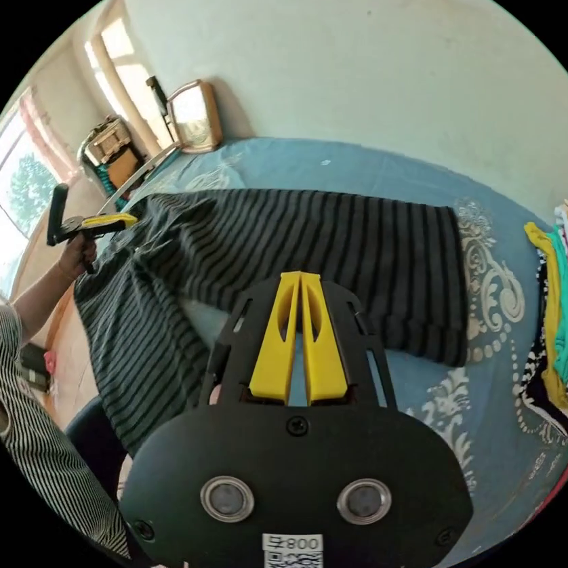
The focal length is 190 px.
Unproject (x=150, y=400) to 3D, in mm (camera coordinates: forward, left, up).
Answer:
(263, 250, -215)

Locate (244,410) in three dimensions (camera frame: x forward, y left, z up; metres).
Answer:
(0.049, 0.012, -0.038)

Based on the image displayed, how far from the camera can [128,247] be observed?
1.587ft

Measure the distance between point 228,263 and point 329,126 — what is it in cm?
54.6

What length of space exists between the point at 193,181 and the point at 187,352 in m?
0.637

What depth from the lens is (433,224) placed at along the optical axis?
0.255 m

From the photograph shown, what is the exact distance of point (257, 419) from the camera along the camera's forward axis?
1.86 inches

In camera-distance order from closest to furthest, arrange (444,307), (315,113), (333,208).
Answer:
(444,307) < (333,208) < (315,113)

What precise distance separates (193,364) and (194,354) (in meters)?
0.015

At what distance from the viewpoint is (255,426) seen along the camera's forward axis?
45 mm

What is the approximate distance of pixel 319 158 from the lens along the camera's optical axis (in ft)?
1.501

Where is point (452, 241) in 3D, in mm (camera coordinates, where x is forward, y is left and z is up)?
(230, -276, 69)

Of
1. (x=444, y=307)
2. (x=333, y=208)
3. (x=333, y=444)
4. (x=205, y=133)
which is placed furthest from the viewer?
(x=205, y=133)

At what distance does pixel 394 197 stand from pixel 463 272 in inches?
8.28

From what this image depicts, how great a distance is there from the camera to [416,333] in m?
0.192

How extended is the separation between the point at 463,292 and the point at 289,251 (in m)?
0.292

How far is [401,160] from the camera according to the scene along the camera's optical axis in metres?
0.378

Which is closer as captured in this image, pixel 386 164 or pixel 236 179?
pixel 386 164

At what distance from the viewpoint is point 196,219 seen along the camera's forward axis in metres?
0.448

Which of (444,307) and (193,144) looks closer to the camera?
(444,307)

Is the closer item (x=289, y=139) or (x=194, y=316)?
(x=194, y=316)

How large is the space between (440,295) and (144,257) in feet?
1.881

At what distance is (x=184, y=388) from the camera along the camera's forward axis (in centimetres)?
25.6
